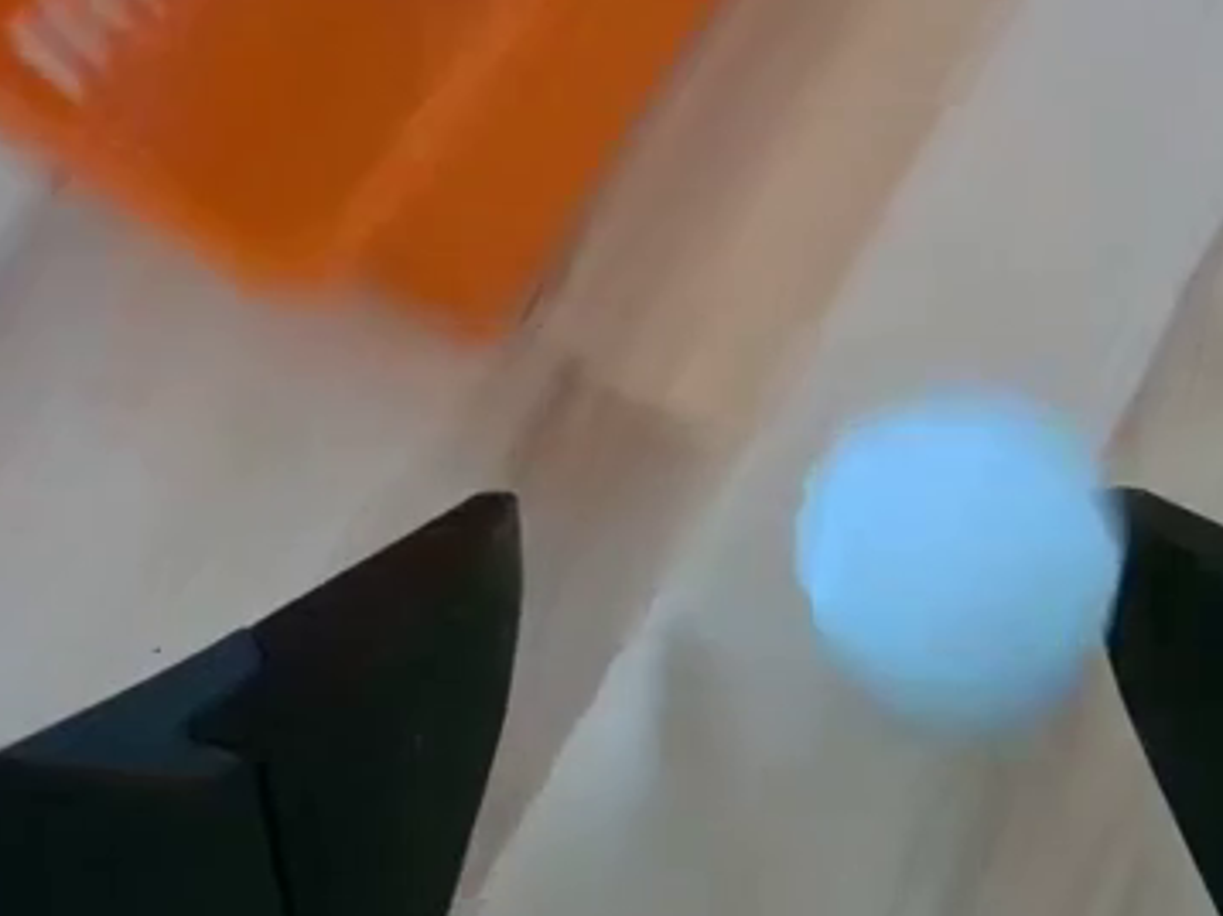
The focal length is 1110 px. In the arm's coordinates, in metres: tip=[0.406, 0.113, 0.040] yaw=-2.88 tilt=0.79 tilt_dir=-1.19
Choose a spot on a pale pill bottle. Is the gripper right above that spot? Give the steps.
Pale pill bottle: at (958, 562)
Going straight down, the gripper lands at: (817, 542)
Gap right in the picture ≈ 0.012 m
Gap up in the picture ≈ -0.007 m
Picture right, in the arm's axes = (cos(yaw), sin(yaw)) = (cos(-2.88), sin(-2.88)) = (-0.966, -0.259)
Picture up, in the arm's axes = (-sin(yaw), cos(yaw)) = (0.259, -0.966)
Move = gap right × picture right + gap up × picture up = 0.012 × (-0.966, -0.259) + (-0.007) × (0.259, -0.966) = (-0.013, 0.004) m
New position = tip + move = (0.406, 0.113) + (-0.013, 0.004) = (0.393, 0.117) m
Length of the move = √((-0.013)² + 0.004²) = 0.014 m
Lined up (within 0.02 m)? 0.014 < 0.02, so yes
